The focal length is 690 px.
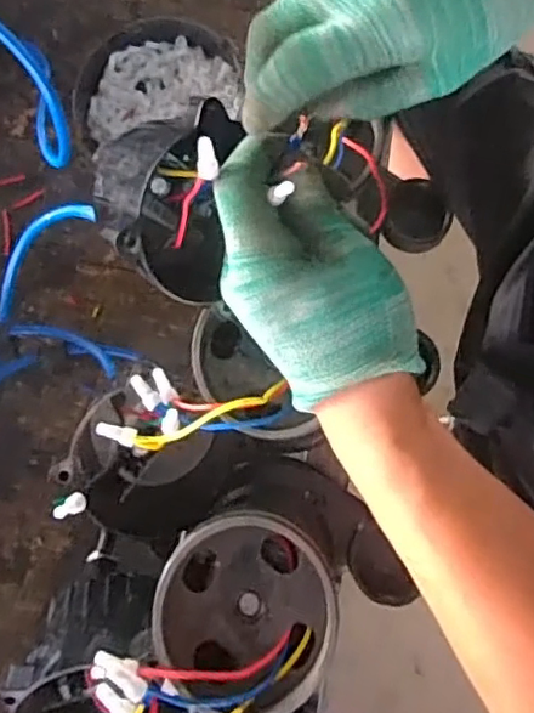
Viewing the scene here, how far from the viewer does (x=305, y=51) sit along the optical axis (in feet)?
0.857

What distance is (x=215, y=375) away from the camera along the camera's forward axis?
0.397m

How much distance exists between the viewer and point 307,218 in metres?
0.315

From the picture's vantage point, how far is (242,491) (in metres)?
0.509

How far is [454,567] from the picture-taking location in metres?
0.306

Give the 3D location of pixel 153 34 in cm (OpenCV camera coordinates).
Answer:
(-10.1, -28.8, 56.6)

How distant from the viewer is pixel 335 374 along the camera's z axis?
30.8 cm

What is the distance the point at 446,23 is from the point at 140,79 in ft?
1.228

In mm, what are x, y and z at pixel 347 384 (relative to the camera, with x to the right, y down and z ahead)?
(35, 7, 309)

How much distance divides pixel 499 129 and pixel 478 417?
23.2 centimetres

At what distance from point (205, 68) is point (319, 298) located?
1.168 ft

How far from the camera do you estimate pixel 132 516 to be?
1.501ft

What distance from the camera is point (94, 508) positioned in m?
0.453

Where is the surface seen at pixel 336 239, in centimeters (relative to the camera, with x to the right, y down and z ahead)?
(3.2, -5.7, 31.3)

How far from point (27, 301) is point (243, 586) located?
1.013 feet

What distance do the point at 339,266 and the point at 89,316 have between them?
31.7 centimetres

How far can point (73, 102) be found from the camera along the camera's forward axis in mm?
564
